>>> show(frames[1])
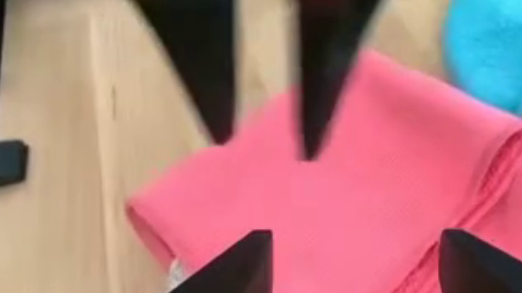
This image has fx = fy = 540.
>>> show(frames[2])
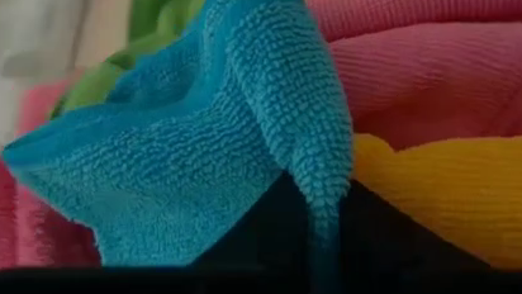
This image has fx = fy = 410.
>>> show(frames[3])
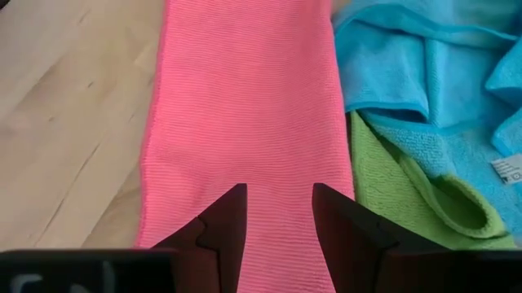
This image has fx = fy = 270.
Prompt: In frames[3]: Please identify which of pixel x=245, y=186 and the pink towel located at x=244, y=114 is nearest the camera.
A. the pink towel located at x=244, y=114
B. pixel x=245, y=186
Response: B. pixel x=245, y=186

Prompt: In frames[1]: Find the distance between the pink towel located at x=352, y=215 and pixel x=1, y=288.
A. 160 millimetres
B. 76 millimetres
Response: A. 160 millimetres

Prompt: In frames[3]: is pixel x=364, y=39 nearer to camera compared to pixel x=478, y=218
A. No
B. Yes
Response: A. No

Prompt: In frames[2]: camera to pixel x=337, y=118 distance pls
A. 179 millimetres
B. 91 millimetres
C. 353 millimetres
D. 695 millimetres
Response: B. 91 millimetres

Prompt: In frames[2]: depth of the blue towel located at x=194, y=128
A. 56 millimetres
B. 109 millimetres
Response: B. 109 millimetres

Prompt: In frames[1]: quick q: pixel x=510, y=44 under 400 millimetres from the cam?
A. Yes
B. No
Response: A. Yes

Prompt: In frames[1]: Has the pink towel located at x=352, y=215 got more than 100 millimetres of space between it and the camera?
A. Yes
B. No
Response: A. Yes

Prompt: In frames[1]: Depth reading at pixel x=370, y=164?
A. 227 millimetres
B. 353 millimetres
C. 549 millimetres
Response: A. 227 millimetres

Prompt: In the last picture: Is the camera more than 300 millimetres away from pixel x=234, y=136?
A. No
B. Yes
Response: A. No

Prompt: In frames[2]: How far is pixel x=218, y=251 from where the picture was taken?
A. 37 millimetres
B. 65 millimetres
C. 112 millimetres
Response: B. 65 millimetres

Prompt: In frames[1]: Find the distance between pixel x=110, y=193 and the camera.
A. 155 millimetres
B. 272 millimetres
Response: B. 272 millimetres

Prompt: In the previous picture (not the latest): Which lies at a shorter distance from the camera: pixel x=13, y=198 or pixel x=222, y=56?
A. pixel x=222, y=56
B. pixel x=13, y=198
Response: A. pixel x=222, y=56

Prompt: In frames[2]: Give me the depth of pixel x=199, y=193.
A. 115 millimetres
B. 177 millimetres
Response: A. 115 millimetres

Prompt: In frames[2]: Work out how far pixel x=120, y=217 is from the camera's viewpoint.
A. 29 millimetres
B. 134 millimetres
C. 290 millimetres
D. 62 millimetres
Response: B. 134 millimetres

